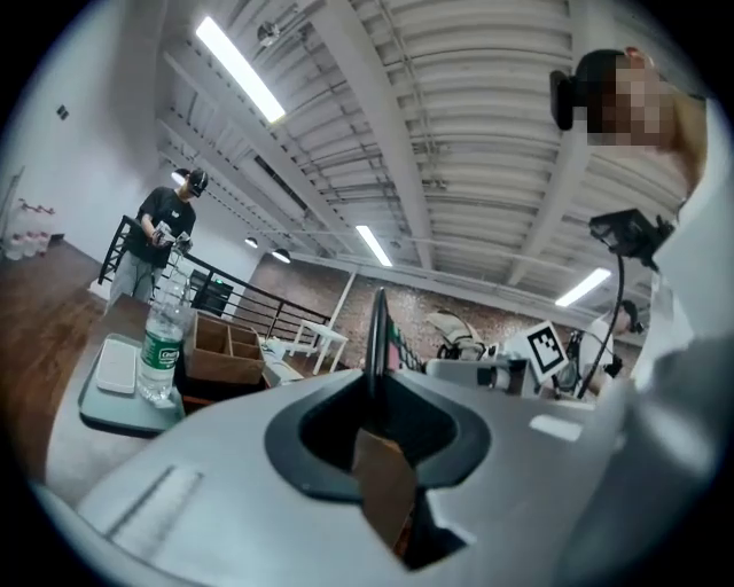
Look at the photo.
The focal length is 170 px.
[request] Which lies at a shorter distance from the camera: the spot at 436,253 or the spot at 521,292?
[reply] spot at 521,292
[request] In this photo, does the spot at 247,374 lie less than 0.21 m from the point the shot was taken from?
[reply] nope
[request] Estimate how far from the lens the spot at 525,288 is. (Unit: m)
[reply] 2.70
